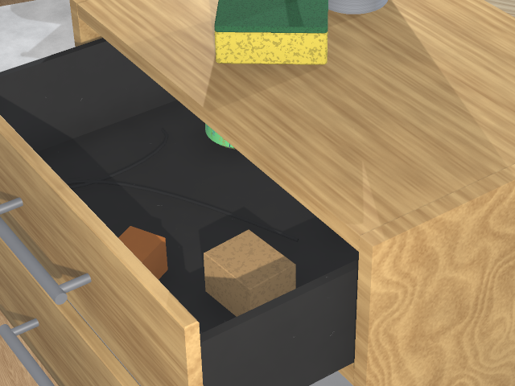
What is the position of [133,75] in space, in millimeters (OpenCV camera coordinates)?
(-126, -120, 1263)

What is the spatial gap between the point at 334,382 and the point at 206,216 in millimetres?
199

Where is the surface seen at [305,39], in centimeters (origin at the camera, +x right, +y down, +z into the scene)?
(4.2, -13.4, 108.3)

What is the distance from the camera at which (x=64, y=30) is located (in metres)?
2.639

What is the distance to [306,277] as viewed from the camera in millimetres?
1079

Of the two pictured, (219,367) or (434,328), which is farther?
(434,328)

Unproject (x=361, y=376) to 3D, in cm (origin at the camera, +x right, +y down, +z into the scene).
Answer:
(8.3, 14.6, 98.0)

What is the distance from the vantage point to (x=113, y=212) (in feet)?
3.800

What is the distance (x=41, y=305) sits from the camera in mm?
1125

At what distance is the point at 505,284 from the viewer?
102.5 centimetres

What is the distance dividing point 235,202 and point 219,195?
0.019 metres

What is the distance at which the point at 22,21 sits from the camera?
2.676 metres

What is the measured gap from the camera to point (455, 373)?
1.050 meters

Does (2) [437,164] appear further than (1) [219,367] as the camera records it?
Yes

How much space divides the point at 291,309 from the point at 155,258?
0.616 feet

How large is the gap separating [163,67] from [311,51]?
0.132 m

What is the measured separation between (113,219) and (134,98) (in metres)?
0.179

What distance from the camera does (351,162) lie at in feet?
3.215

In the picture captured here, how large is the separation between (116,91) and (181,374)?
0.445 metres

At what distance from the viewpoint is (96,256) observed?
95.7 cm
